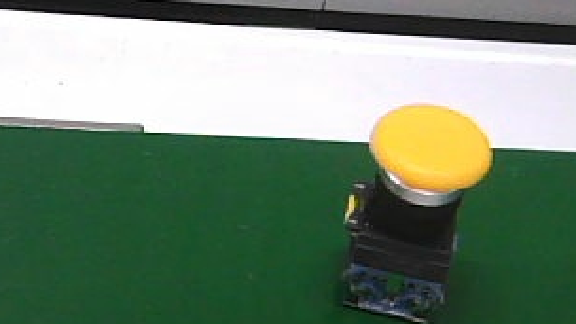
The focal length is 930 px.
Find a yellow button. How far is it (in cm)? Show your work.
Pixel: (429, 144)
Edge pixels: (372, 148), (489, 148)
Size in the image = 489 - 372 = 117 px
Real size ≈ 3.7 cm
Depth = focal length * real size / size in the image = 930 * 3.7 / 117 = 29.4 cm
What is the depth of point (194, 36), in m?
0.56
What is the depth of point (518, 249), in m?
0.36
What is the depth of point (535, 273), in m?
0.36
